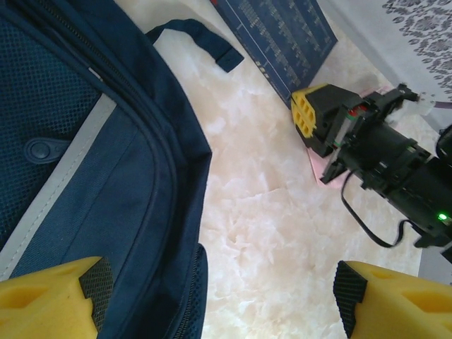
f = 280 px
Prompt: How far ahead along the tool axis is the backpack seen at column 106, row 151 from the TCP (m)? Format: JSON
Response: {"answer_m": 0.077}

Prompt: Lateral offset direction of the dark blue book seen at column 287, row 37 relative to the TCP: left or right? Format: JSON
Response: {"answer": "right"}

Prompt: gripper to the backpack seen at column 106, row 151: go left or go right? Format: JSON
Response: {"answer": "left"}

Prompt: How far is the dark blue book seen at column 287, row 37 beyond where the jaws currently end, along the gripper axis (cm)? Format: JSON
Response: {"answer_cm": 29.7}

